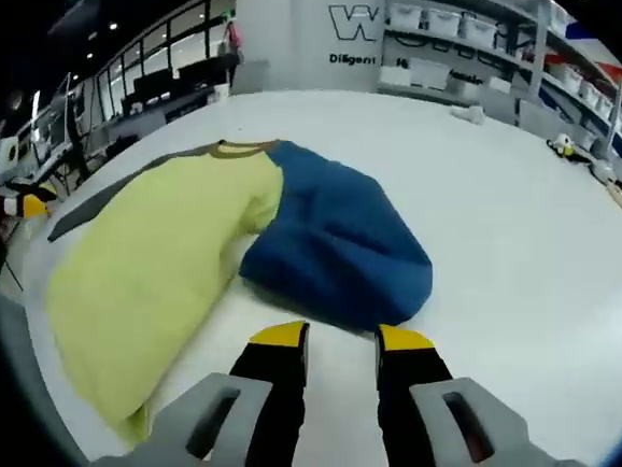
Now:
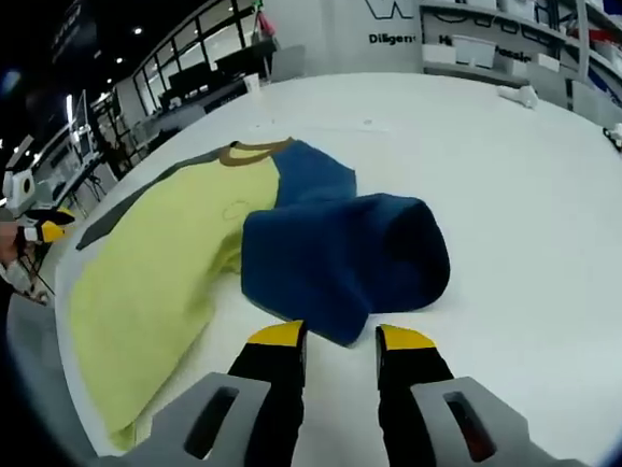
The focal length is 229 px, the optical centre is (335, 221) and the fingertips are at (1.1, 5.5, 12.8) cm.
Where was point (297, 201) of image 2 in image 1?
[299, 193]
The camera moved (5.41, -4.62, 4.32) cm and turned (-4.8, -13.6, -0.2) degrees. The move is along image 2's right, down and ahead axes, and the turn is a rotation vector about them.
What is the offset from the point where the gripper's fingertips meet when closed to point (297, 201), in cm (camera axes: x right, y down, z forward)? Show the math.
In image 1: (299, 193)
Lens distortion: small
With the camera's turn undone = (299, 193) rotated by (4.8, 13.6, 0.2) degrees = (354, 174)
Shift in x = 354 − 297 = 57 px
Pixels from centre = 354 − 335 = 19 px
Depth = (focal length × move right − pixels from centre × move ahead) / shift = (229 × 5.41 − 19 × 4.32) / 57 = (1238.89 − 82.08) / 57 = 1156.81 / 57 = 20.3 cm
Right of the camera = (x − centre x) × depth / focal length = (297 − 335) × 20.3 / 229 = -3.4 cm
Down from the camera = (y − centre y) × depth / focal length = (201 − 221) × 20.3 / 229 = -1.8 cm
From the fingertips = (right, down, depth) − fingertips = (-3.4, -1.8, 20.3) − (1.1, 5.5, 12.8) = (-4.5, -7.3, 7.5) cm
If I closed now, would that point be between the fingertips? no
